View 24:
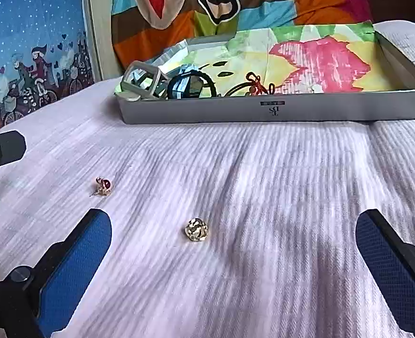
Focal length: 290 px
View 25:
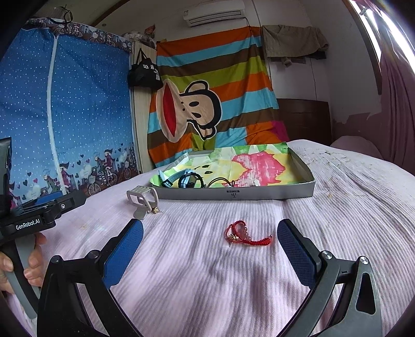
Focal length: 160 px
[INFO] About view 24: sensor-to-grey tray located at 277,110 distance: 10.7in.
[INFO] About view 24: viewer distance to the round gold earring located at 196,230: 7.2in.
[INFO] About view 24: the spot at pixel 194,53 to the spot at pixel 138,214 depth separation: 11.5in.
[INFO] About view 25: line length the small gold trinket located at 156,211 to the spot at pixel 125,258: 8.1in.
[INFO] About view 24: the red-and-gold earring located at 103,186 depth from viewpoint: 8.6in.
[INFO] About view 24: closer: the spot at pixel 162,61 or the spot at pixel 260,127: The spot at pixel 260,127.
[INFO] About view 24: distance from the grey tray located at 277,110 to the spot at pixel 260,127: 1.0in.
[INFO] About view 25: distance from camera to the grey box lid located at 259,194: 11.2in.
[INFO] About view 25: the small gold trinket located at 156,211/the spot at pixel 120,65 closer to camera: The small gold trinket located at 156,211.
